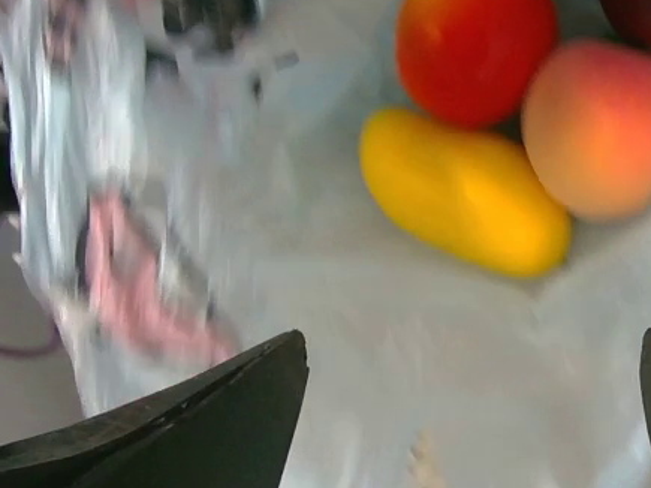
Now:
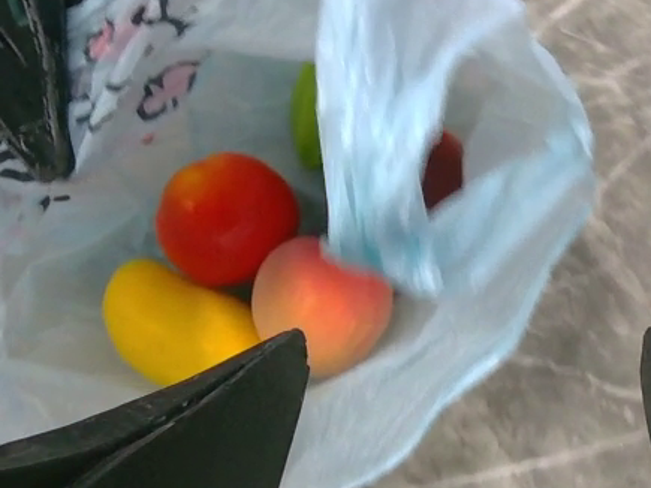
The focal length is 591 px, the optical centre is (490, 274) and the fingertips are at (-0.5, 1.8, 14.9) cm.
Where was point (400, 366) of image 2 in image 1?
out of view
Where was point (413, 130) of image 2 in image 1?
out of view
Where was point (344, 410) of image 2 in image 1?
out of view
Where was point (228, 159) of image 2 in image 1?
out of view
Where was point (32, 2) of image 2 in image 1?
out of view
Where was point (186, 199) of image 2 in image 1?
[429, 23]
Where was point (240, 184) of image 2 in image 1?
out of view
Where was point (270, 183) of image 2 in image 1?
out of view
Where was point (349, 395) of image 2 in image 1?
out of view
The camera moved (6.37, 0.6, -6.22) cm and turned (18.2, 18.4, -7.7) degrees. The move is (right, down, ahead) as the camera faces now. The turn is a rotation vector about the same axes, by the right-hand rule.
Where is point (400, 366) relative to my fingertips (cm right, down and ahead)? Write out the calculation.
Match in image 1: out of view, so can't triangulate
Depth ≈ 30.1 cm
Right of the camera = (x − centre x) × depth / focal length = (400 − 490) × 30.1 / 591 = -4.6 cm
Down from the camera = (y − centre y) × depth / focal length = (366 − 274) × 30.1 / 591 = 4.7 cm
Offset = (right, down, depth) − fingertips = (-4.6, 4.7, 30.1) − (-0.5, 1.8, 14.9) = (-4.1, 2.9, 15.2) cm
Is that point where the fingertips would close? no
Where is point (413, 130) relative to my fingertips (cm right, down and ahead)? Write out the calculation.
Match in image 1: out of view, so can't triangulate
Depth ≈ 13.1 cm
Right of the camera = (x − centre x) × depth / focal length = (413 − 490) × 13.1 / 591 = -1.7 cm
Down from the camera = (y − centre y) × depth / focal length = (130 − 274) × 13.1 / 591 = -3.2 cm
Offset = (right, down, depth) − fingertips = (-1.7, -3.2, 13.1) − (-0.5, 1.8, 14.9) = (-1.2, -5.0, -1.8) cm
Is that point where the fingertips would close? no
